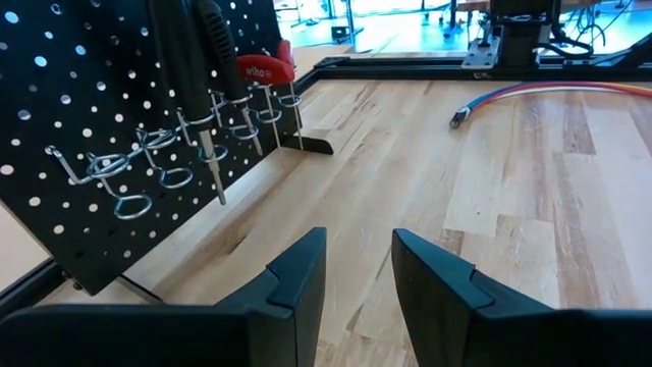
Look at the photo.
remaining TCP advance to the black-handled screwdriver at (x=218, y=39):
6.8 inches
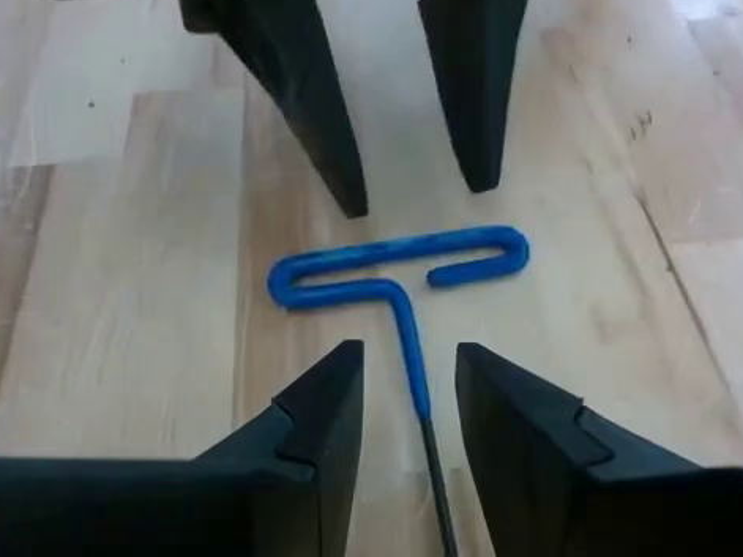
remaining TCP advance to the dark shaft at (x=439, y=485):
0.2 inches
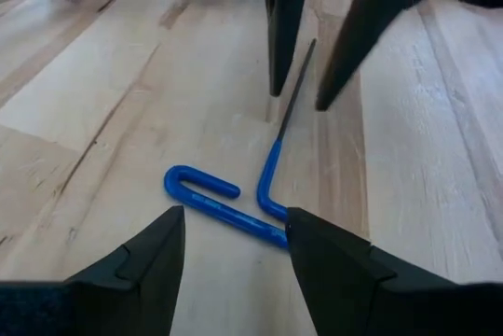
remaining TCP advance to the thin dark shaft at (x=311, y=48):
5.7 inches
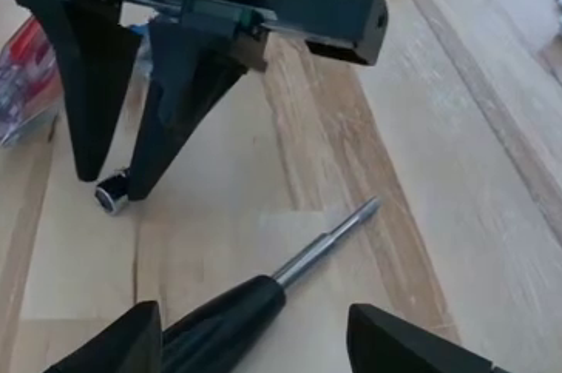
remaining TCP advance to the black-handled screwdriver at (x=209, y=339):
2.1 inches
